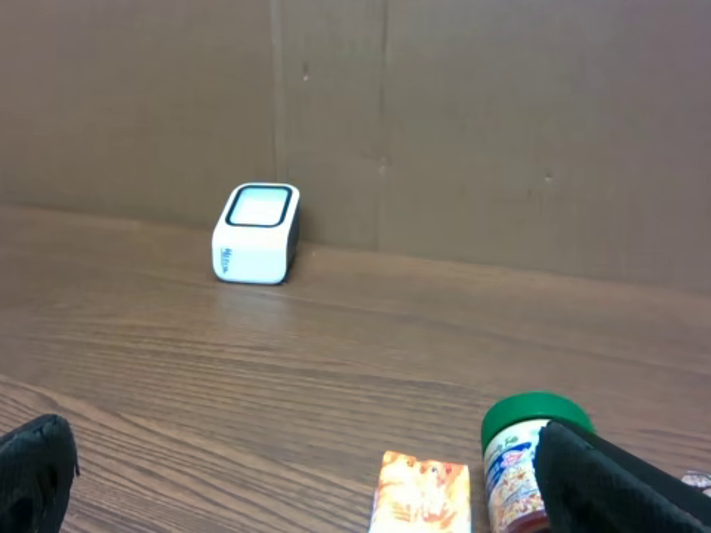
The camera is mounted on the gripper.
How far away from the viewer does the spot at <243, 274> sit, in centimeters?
approx. 55.4 cm
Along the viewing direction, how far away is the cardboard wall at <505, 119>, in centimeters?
approx. 54.7 cm
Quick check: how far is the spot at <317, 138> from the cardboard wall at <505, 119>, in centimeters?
approx. 22.7 cm
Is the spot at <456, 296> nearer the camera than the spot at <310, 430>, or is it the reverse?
the spot at <310, 430>
